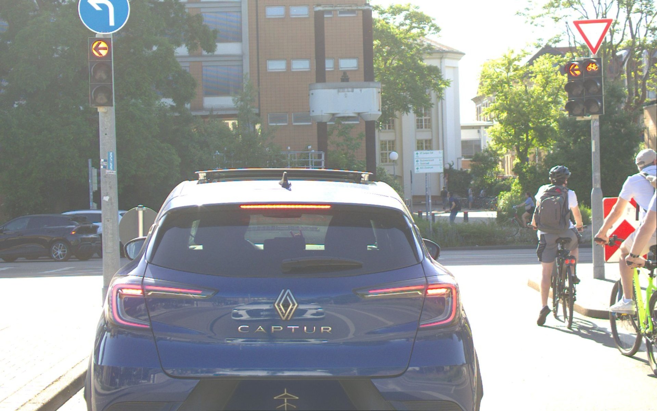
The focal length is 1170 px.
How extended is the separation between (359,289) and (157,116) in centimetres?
4862

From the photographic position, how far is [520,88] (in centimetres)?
7564

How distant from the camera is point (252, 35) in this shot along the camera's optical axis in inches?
3133

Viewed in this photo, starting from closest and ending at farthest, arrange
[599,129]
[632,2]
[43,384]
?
1. [43,384]
2. [599,129]
3. [632,2]

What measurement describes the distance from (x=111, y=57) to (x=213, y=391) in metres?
50.7

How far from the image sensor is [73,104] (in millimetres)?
52312

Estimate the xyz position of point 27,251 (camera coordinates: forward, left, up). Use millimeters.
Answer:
(36907, 9393, -1556)

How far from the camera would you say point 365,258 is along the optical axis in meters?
4.93

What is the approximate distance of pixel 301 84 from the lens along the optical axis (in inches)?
3131

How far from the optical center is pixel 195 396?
15.9 ft

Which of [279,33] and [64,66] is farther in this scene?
[279,33]

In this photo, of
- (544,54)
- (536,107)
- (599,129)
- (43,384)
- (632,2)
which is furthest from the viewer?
(536,107)

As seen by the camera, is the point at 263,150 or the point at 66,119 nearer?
the point at 263,150

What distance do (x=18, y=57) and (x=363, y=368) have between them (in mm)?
48672

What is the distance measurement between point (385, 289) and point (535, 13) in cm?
6513

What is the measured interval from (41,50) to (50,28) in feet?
3.47

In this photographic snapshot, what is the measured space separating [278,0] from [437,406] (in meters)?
76.0

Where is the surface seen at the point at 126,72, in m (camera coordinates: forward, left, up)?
(54.26, 9.25, 5.91)

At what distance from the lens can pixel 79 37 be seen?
1993 inches

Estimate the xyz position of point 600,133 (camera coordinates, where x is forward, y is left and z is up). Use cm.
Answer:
(3906, -912, 225)

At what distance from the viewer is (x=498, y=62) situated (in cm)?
7861

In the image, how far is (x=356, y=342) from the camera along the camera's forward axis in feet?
16.0

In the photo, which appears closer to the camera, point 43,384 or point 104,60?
point 43,384
